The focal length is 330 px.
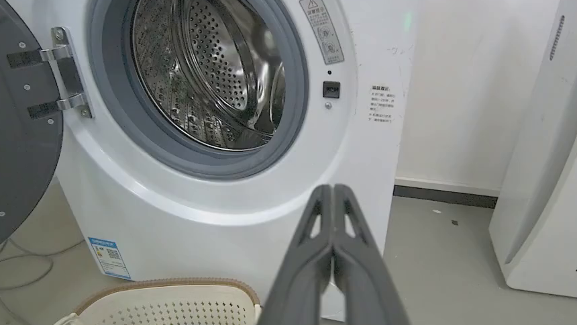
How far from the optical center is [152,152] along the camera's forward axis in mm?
582

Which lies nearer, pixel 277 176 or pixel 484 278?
pixel 277 176

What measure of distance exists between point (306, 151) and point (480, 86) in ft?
1.955

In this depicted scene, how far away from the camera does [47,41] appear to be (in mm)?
531

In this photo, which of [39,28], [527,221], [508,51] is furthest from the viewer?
[508,51]

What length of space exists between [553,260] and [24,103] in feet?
3.134

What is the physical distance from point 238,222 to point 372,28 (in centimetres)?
37.1

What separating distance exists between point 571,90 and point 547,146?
0.361 ft

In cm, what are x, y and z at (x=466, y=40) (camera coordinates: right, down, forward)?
(43.8, -30.1, 77.6)

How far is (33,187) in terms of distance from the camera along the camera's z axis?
54.2 cm

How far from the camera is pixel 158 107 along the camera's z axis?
2.091 feet

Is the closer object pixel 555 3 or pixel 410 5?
pixel 410 5

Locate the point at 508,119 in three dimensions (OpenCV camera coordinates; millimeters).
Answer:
(584, -115, 818)

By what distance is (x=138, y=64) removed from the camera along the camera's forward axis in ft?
1.944

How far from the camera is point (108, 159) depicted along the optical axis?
24.01 inches

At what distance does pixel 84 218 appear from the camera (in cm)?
68.7

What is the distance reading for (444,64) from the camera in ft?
2.680

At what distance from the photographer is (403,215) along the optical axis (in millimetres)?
956

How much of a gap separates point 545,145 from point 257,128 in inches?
26.46

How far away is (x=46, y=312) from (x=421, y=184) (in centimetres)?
98.7

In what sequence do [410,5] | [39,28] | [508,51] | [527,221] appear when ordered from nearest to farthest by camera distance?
1. [410,5]
2. [39,28]
3. [527,221]
4. [508,51]

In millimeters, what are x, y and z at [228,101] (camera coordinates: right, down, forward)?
(-157, -162, 917)
